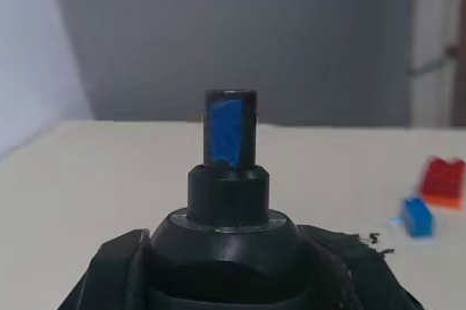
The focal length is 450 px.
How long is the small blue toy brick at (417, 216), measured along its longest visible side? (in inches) about 1.3 inches
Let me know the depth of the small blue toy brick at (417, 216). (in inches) about 14.5 inches
